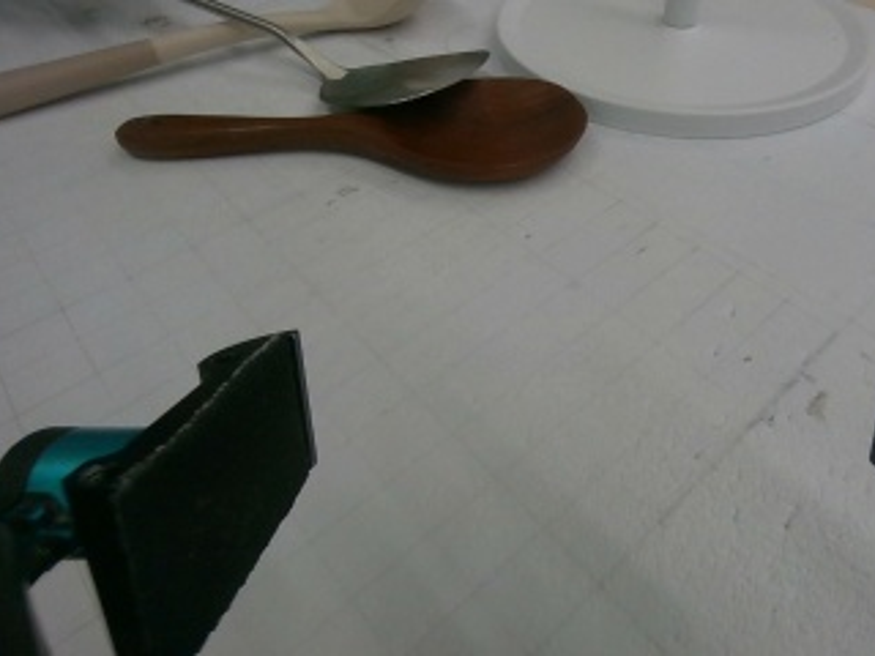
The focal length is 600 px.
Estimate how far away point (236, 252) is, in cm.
23.0
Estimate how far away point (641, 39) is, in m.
0.323
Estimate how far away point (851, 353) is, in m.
0.195
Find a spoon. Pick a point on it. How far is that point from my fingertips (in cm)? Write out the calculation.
Where the fingertips would meet: at (575, 361), depth ≈ 11.2 cm
Spoon: at (490, 129), depth ≈ 26.7 cm
Forward = object depth - fingertip depth = 26.7 - 11.2 = 15.5 cm
Right of the fingertips ≈ -2.6 cm
Down from the fingertips ≈ -9.5 cm
Total distance = √(forward² + right² + down²) = √(15.5² + (-2.6)² + (-9.5)²) = 18.4 cm
